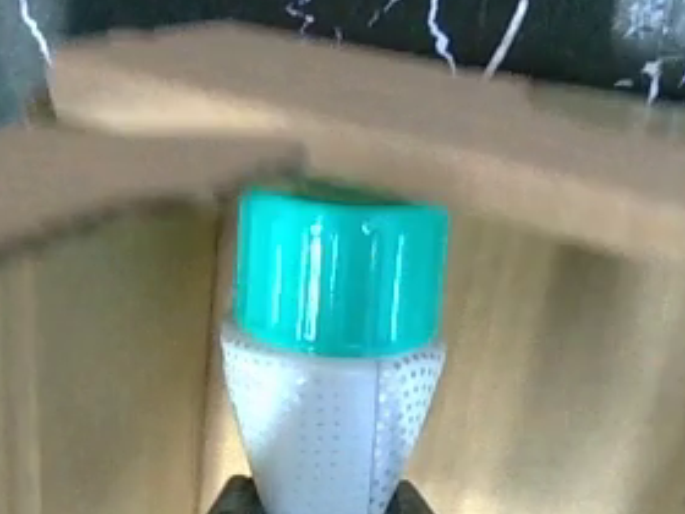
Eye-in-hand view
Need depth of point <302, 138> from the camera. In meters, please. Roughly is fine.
0.10 m from the camera.
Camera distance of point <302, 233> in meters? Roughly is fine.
Close to 0.11 m.
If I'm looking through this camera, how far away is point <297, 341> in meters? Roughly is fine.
0.11 m or so.
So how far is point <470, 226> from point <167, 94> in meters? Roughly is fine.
My estimate is 0.06 m.
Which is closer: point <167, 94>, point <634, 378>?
Point <167, 94>, by the look of it.
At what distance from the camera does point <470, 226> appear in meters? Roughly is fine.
That's 0.15 m.
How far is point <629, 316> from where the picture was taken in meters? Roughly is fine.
Looks like 0.15 m.
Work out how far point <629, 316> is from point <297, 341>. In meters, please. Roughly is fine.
Somewhere around 0.06 m.
